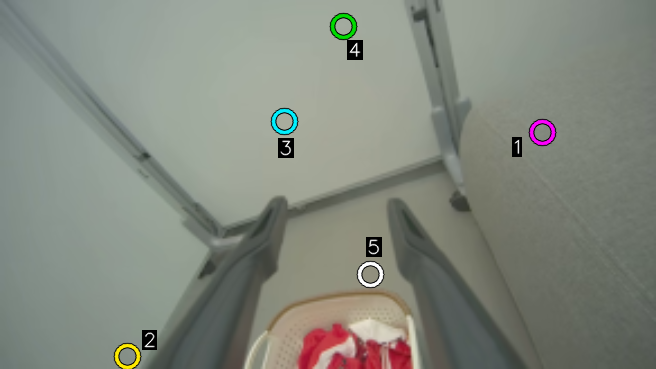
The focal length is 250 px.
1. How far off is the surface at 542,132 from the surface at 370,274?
19.6 in
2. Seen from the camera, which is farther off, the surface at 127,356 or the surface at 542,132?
The surface at 127,356
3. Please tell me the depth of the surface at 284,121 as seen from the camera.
31.1 in
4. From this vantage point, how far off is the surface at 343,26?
24.7 in
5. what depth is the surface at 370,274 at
26.2 in
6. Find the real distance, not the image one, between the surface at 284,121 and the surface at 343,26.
12.4 in
